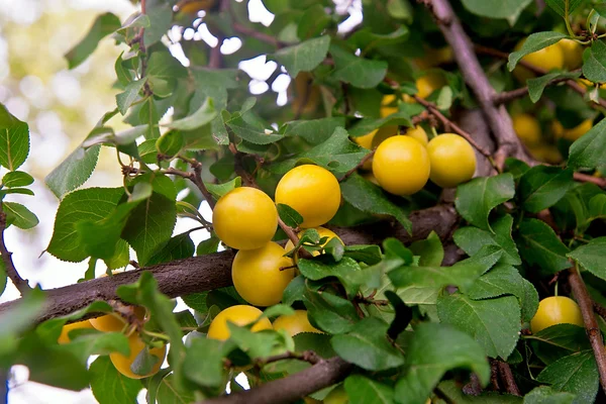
To pick up the ripe yellow fruit at pixel 244,218, how wide is it across? Measure in centimeters.

2.7

Tell me the distance between the ripe yellow fruit at pixel 244,218 and the green leaf at pixel 446,273. Measure in centimeters.

9.2

Along the viewing direction, how far away is the ripe yellow fruit at pixel 244,218? Measure in centimeters.

36.7

The length of the green leaf at pixel 446,273 is what? Measure in centimeters.

4.2

